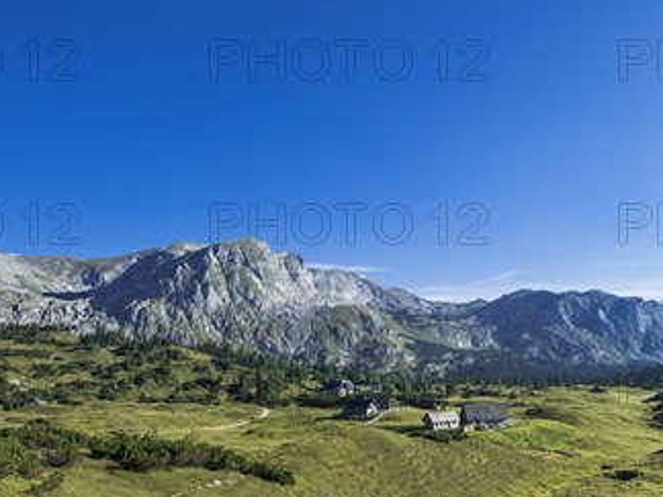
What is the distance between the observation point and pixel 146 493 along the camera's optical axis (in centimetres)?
6937

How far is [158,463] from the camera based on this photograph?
7937cm

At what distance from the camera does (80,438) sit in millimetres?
83168

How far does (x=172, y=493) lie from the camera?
7164cm

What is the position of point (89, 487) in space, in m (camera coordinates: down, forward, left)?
(23.61, 65.04, 23.32)

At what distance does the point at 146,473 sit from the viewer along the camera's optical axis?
76540 millimetres

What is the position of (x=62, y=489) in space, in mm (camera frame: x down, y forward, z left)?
(21620, 59335, 23512)

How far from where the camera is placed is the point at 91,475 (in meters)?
70.3

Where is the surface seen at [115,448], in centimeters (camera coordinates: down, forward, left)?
(2441, 8004, 2555)

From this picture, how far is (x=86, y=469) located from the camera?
238 feet

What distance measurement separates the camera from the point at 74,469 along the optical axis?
231ft

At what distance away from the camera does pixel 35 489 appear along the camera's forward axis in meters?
54.2
